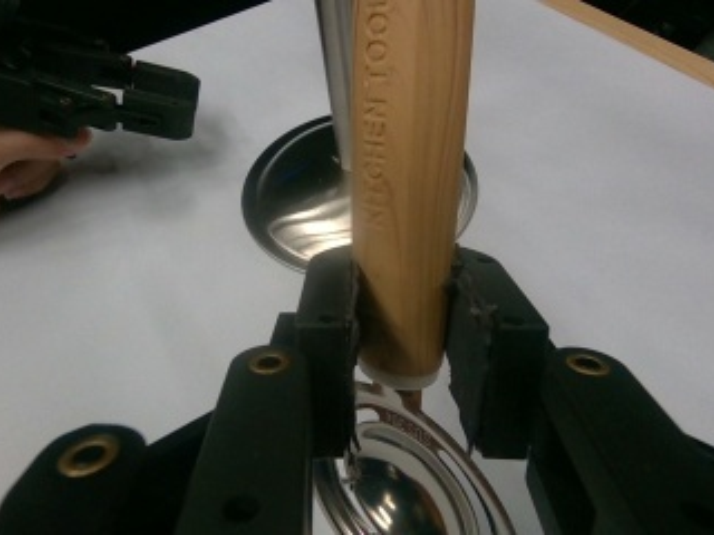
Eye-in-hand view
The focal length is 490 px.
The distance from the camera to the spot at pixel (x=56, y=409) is 24 cm.
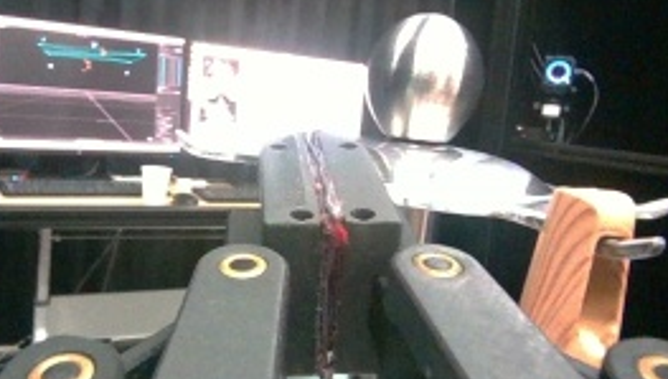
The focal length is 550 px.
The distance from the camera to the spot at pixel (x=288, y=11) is 212 cm.
